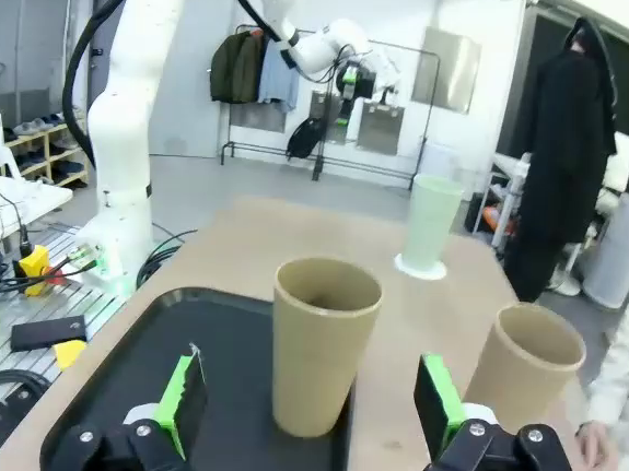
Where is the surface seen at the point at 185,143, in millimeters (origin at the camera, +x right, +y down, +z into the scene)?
(-1428, -1035, 4181)

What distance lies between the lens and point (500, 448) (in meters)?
0.086

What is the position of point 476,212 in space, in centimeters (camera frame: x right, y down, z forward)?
(151.3, -22.7, 349.9)

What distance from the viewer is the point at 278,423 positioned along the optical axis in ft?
1.133

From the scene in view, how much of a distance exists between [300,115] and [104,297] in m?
3.624

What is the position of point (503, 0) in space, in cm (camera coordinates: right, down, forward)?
(192.6, -241.6, 321.5)

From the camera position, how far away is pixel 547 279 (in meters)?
2.051

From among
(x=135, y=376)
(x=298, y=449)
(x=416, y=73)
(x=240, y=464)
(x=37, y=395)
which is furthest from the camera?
(x=416, y=73)

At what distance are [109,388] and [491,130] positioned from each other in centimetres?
418.4

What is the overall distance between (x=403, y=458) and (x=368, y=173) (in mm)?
3940

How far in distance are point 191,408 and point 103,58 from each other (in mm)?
5266

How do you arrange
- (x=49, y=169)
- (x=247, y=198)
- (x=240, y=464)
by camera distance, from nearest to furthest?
(x=240, y=464) → (x=247, y=198) → (x=49, y=169)

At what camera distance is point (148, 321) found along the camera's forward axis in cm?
44.9

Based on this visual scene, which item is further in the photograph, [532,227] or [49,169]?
[49,169]

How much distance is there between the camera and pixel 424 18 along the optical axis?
3.419 m

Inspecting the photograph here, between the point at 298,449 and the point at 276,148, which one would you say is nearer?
the point at 298,449

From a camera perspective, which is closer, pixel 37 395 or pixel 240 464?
pixel 240 464

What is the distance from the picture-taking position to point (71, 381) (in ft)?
1.122

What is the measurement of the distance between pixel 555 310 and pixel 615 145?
3.992 feet

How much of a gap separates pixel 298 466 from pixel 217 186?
3334 mm

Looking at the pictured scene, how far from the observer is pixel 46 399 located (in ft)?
1.025

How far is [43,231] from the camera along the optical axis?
88.5cm

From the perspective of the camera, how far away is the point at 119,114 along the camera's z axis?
0.593m
